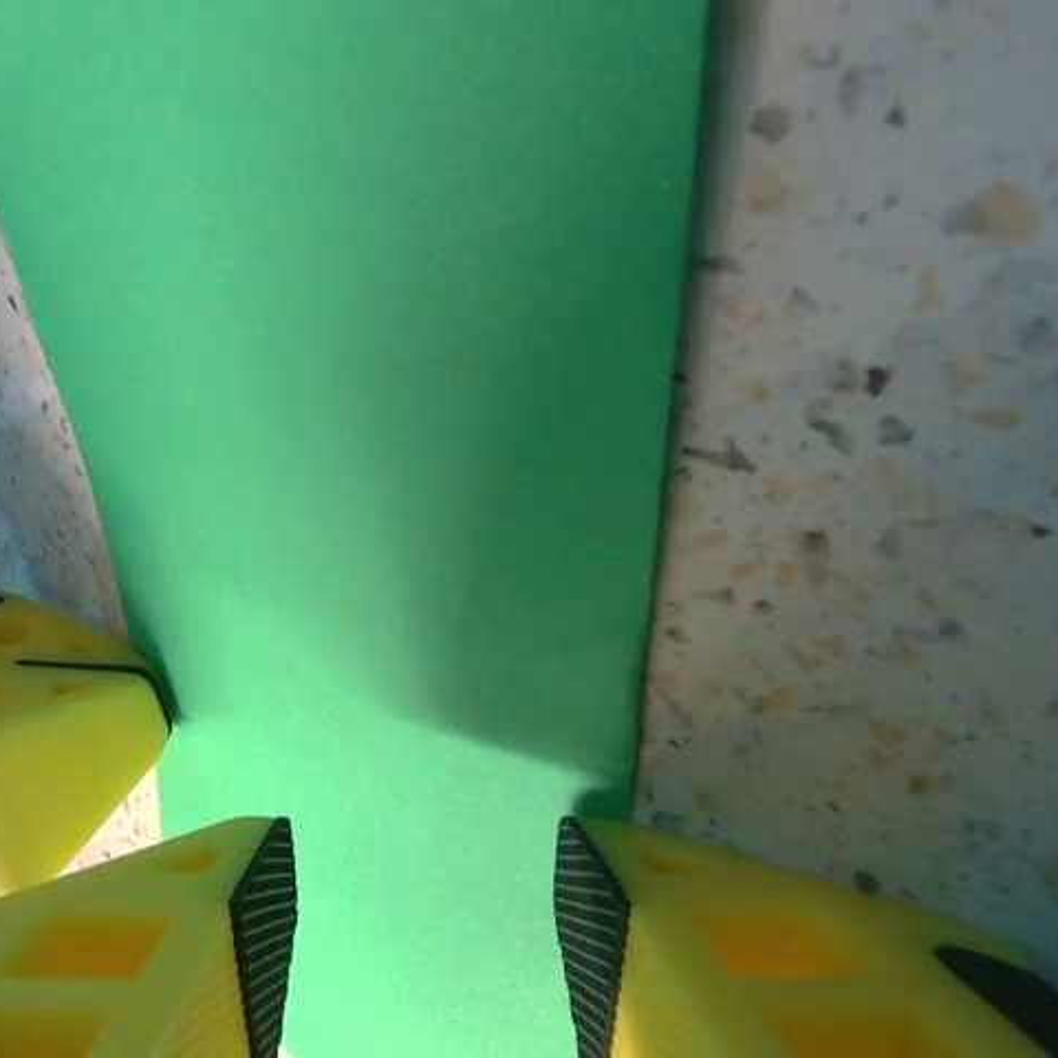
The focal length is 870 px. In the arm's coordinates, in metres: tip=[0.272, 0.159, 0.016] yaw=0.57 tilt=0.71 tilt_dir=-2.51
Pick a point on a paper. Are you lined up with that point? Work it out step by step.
Paper: at (366, 331)
Going straight down, the gripper lands at: (483, 803)
Error right in the picture ~ -0.015 m
Error up in the picture ~ 0.052 m
Picture right, in the arm's axes = (cos(yaw), sin(yaw)) = (cos(0.57), sin(0.57)) = (0.842, 0.540)
Picture up, in the arm's axes = (-sin(yaw), cos(yaw)) = (-0.540, 0.842)
Move = error right * picture right + error up * picture up = -0.015 * (0.842, 0.540) + 0.052 * (-0.540, 0.842) = (-0.041, 0.036) m
New position = tip + move = (0.272, 0.159) + (-0.041, 0.036) = (0.231, 0.195) m
Length of the move = sqrt((-0.041)**2 + 0.036**2) = 0.055 m
Lined up (within 0.02 m)? 0.055 >= 0.02, so no
